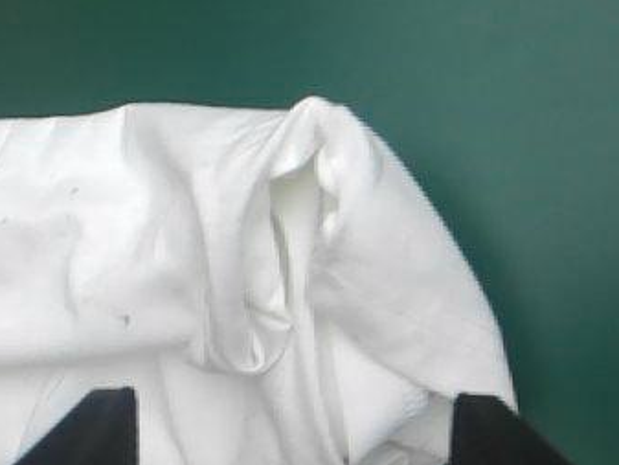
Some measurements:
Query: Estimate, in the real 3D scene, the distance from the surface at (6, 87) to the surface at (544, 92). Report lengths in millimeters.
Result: Estimated: 208mm.
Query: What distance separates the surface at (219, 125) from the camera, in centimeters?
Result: I'd say 28.0cm.
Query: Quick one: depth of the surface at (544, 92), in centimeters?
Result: It's about 28.8cm away.
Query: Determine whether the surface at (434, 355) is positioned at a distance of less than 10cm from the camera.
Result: no
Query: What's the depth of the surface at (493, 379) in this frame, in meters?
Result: It's roughly 0.248m from the lens.
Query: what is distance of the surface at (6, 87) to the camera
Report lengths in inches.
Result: I'd say 14.1in.
